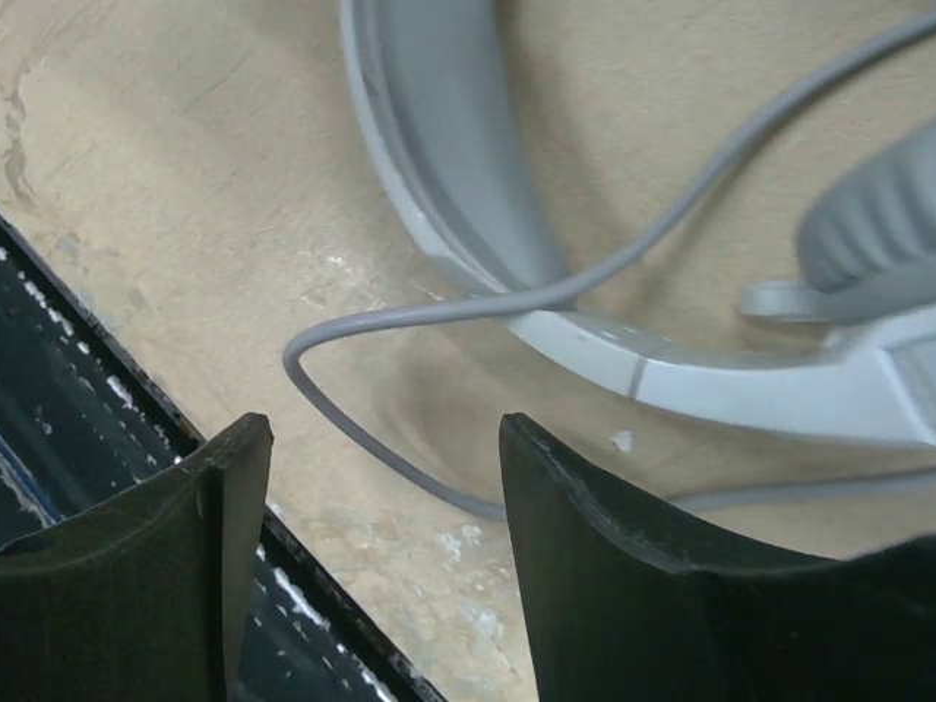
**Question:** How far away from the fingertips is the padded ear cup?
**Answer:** Approx. 10.1 cm.

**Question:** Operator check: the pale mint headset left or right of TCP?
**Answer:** Right.

